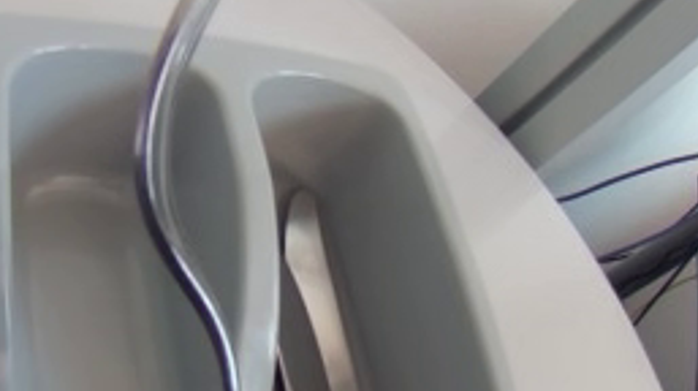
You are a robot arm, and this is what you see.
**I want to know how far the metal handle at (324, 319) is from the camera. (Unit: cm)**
Estimated at 20.2 centimeters.

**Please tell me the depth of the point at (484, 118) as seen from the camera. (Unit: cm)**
Roughly 36.1 centimeters from the viewpoint.

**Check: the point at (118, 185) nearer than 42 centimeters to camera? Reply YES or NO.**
YES

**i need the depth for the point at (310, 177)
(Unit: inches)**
8.5 inches.

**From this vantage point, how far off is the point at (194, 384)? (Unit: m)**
That's 0.158 meters.

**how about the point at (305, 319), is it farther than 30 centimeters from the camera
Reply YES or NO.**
NO

